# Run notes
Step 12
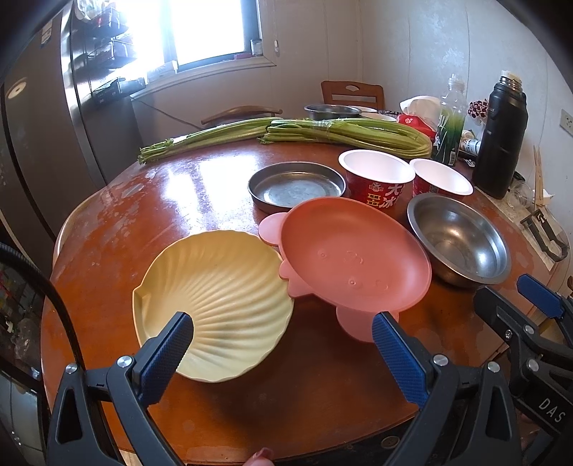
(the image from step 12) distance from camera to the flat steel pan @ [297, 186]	32.2 centimetres
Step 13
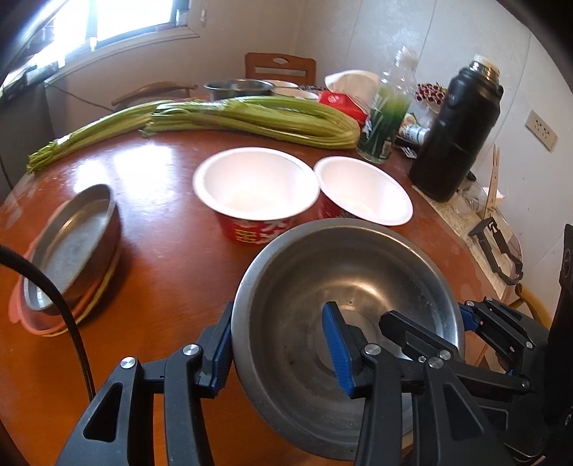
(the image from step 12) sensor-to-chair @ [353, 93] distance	102.2 centimetres
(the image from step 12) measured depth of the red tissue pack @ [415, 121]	40.7 centimetres
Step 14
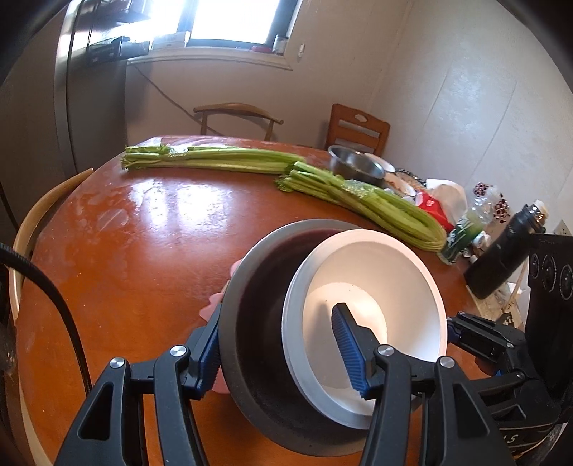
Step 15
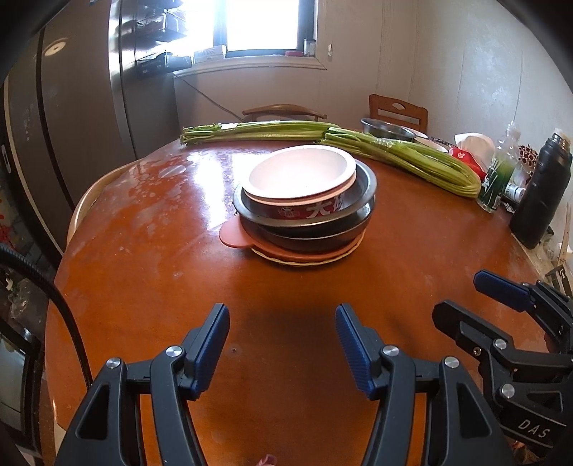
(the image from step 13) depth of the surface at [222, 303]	16.3 centimetres
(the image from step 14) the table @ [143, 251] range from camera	25.7 centimetres
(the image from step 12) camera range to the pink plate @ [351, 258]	21.4 centimetres
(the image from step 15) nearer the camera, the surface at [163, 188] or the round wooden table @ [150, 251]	The round wooden table @ [150, 251]
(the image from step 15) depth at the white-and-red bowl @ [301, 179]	22.4 centimetres
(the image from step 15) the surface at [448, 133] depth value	84.1 centimetres
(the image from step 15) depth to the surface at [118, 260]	21.4 centimetres
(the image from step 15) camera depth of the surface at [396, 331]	17.0 centimetres
